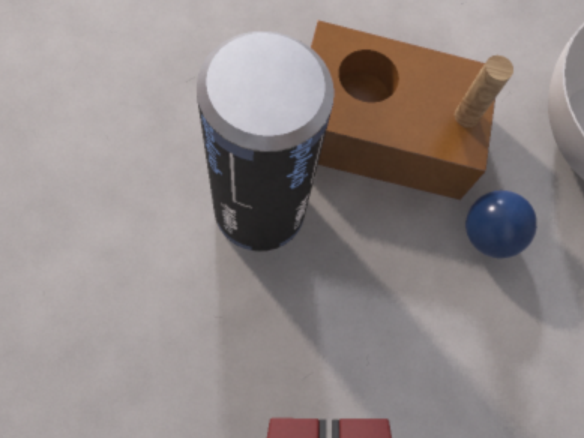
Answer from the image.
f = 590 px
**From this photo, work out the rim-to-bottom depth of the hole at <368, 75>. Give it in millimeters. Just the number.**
23

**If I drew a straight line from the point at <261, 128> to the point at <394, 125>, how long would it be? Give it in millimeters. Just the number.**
131

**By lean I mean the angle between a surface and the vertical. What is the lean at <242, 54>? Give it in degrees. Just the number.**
90

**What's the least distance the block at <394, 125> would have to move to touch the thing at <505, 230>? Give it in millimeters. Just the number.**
8

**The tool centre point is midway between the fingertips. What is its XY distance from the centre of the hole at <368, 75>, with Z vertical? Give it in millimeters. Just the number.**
205

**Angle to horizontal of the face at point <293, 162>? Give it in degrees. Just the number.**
90

